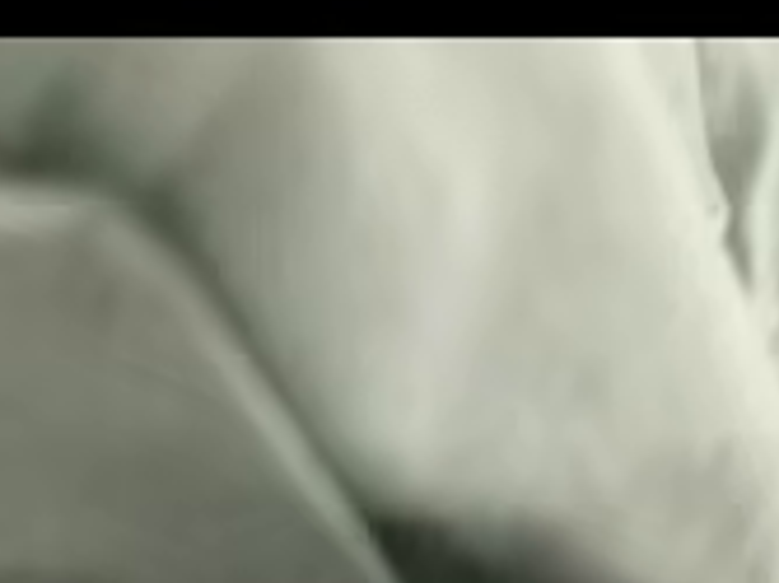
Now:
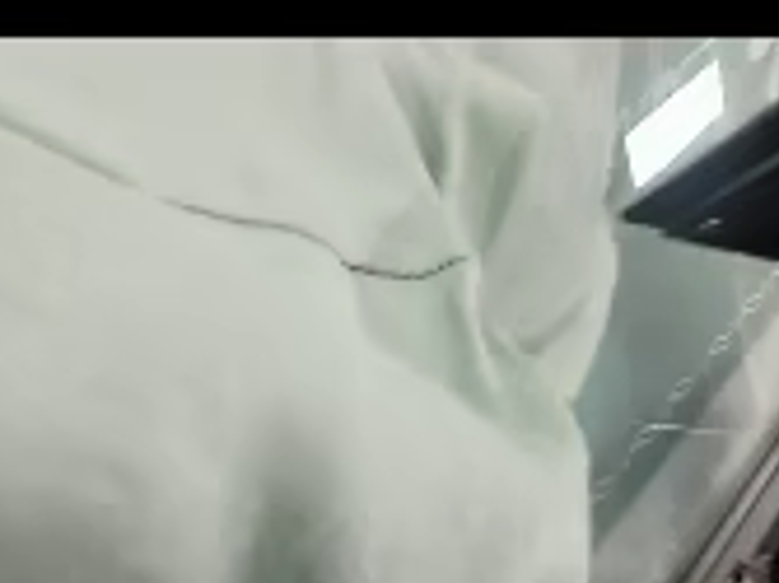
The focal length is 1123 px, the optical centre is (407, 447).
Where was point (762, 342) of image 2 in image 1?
out of view
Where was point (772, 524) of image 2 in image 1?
out of view
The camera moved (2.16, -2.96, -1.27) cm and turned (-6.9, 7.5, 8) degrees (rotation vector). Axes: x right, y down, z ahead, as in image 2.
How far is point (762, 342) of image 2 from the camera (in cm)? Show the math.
Same point in image 1: out of view, so can't triangulate
Estimated depth ≈ 50.4 cm
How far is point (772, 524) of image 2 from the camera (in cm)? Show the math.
Same point in image 1: out of view, so can't triangulate
Estimated depth ≈ 51.1 cm
